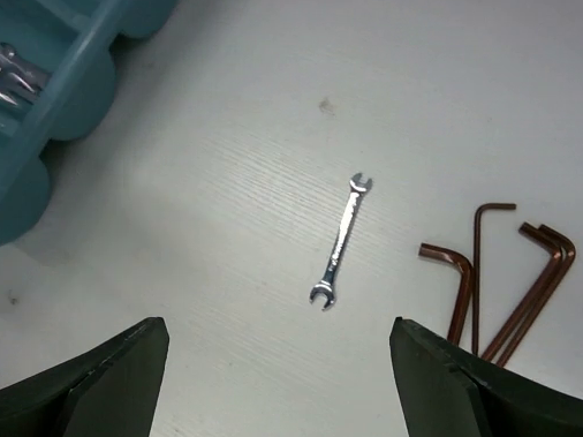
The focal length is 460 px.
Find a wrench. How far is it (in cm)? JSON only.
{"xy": [341, 240], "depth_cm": 38.5}
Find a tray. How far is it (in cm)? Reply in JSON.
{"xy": [47, 91], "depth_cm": 36.8}
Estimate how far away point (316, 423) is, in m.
0.362
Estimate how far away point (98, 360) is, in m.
0.103
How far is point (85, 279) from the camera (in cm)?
43.1
